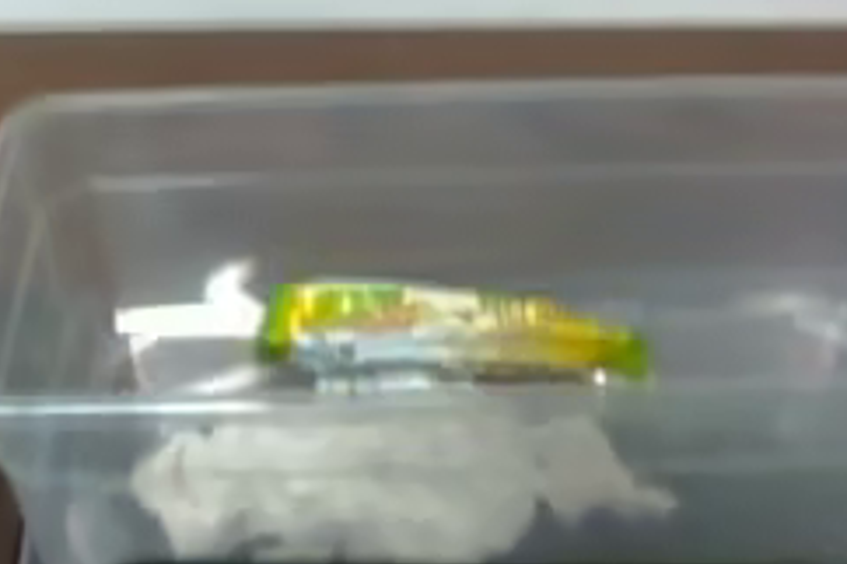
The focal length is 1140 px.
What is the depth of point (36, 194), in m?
0.364
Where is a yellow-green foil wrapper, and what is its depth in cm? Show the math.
Pixel: (344, 327)
Edge pixels: (264, 326), (631, 331)
Apparent span = sqrt((631 - 264)^2 + (331 - 326)^2) = 367 px
Actual span: about 13.0 cm
Depth = focal length * actual span / apparent span = 1140 * 13.0 / 367 = 40.4 cm
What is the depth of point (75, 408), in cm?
27.4
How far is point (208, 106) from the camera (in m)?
0.370
